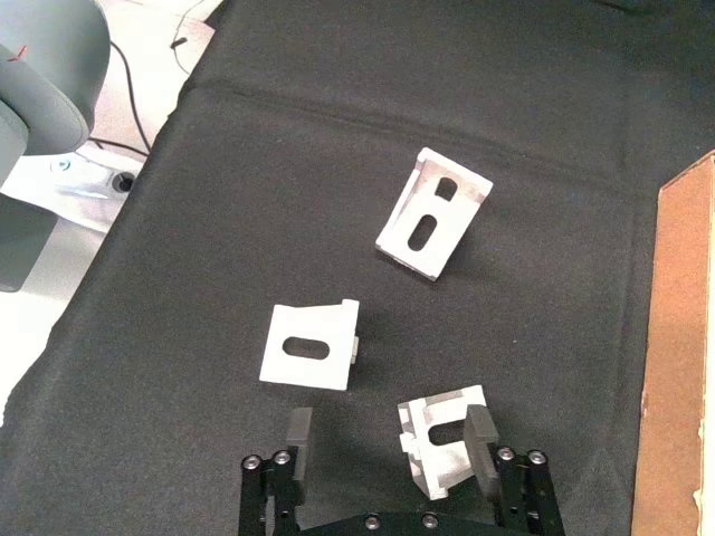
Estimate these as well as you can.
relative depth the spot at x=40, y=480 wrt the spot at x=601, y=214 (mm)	-48
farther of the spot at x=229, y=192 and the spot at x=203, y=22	spot at x=203, y=22
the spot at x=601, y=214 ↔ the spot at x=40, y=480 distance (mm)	298
